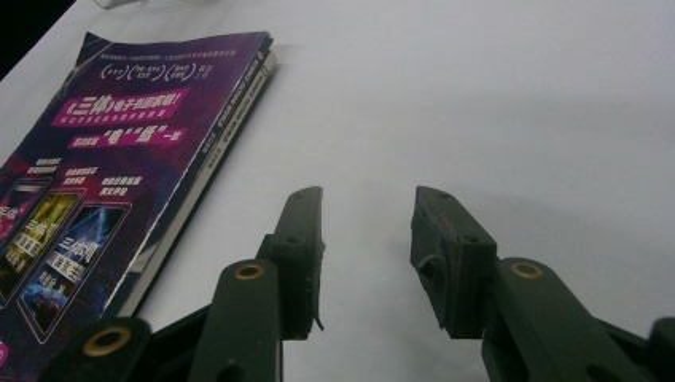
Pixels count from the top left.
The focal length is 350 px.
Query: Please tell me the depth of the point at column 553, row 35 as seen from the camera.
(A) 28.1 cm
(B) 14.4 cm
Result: B
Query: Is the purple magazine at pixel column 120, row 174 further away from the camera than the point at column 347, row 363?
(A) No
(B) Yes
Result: B
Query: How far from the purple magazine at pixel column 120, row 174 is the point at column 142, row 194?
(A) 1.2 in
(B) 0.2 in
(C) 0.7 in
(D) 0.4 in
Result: A
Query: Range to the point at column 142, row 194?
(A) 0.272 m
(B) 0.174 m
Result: B
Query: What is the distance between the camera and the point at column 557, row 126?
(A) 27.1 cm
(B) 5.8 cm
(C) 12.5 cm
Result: C
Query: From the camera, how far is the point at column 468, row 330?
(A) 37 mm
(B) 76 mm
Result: B
